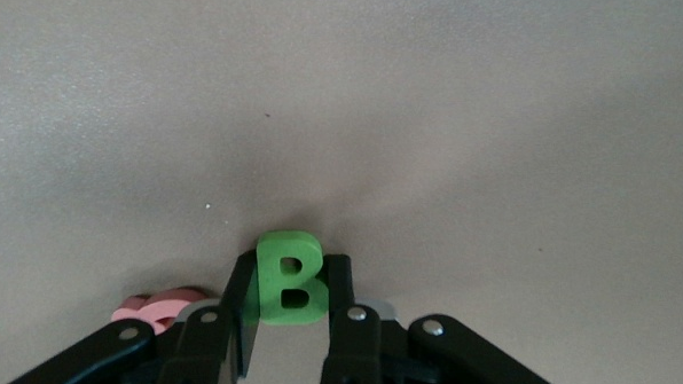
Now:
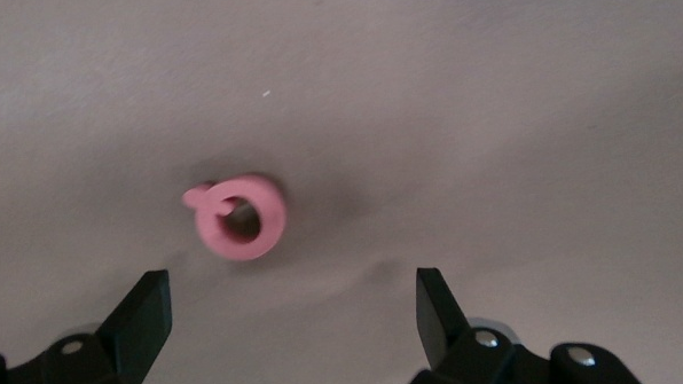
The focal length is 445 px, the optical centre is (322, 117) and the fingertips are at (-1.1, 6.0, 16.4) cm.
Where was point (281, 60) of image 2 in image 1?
[225, 171]
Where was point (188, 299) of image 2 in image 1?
out of view
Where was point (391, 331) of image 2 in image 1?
out of view
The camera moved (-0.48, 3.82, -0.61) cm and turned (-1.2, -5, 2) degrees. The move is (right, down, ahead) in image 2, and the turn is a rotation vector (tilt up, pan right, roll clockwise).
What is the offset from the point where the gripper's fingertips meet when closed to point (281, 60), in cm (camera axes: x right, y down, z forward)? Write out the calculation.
Match in image 1: (225, 171)
Lens distortion: small
Corrected for the turn = (225, 171) rotated by (1.2, 5, -2) degrees = (267, 163)
Shift in y = 163 - 60 = 103 px
Pixels from centre = 163 - 117 = 46 px
Depth = (focal length * move down - pixels from centre * move ahead) / shift = (445 * 3.82 - 46 * (-0.61)) / 103 = (1699.9 - (-28.06)) / 103 = 1727.96 / 103 = 16.8 cm
Right of the camera = (x - centre x) * depth / focal length = (281 - 322) * 16.8 / 445 = -1.5 cm
Down from the camera = (y - centre y) * depth / focal length = (60 - 117) * 16.8 / 445 = -2.2 cm
Offset = (right, down, depth) - fingertips = (-1.5, -2.2, 16.8) - (-1.1, 6.0, 16.4) = (-0.4, -8.2, 0.4) cm
Between the fingers? no
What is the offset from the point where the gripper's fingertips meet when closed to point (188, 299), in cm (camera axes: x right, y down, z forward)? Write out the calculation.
Match in image 1: out of view, so can't triangulate
Depth by eye: about 18.4 cm
Right of the camera = (x - centre x) * depth / focal length = (188 - 322) * 18.4 / 445 = -5.5 cm
Down from the camera = (y - centre y) * depth / focal length = (299 - 117) * 18.4 / 445 = 7.5 cm
Offset = (right, down, depth) - fingertips = (-5.5, 7.5, 18.4) - (-1.1, 6.0, 16.4) = (-4.4, 1.5, 2.0) cm
Between the fingers? no
